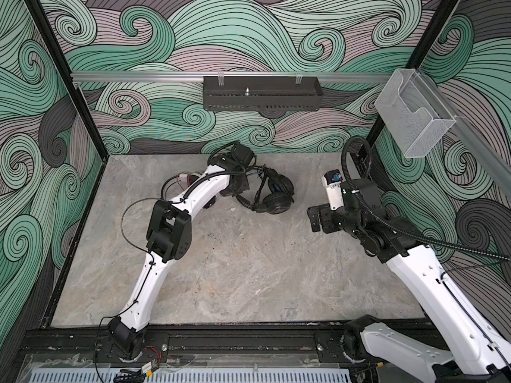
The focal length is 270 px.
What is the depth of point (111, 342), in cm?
69.2
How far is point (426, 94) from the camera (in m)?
0.871
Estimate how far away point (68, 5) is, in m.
0.818
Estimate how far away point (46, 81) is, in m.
0.886
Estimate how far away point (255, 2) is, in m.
0.819
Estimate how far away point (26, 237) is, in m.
0.789
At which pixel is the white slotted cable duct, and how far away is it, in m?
(36, 377), 0.706 m
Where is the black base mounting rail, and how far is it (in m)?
(236, 349), 0.761 m
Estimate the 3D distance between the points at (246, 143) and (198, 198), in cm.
65.8
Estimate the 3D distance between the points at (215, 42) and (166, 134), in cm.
48.6
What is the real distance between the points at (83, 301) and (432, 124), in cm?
114.7
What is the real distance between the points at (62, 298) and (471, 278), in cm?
119.3
